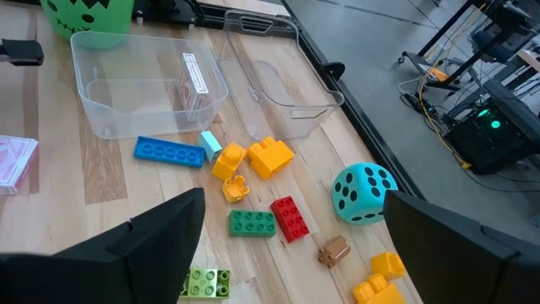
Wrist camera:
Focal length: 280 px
Advance the TCP 400 mm along its approach direction: would it remain short of the green brick at 250,223? True or false?

False

If the hand keeps moving straight where it points, how far until the fingertips are level with the cyan die at 363,182, in millimeters?

295

left or right of the gripper, the cyan die at 363,182?

right

Sideways, where's the long blue brick at 158,150 compared to the fingertips, in millimeters?

left: 175

How much should the hand move in the plane normal to the approach direction to point right at the green brick at 250,223, in millimeters?

left: 38, then down: 171

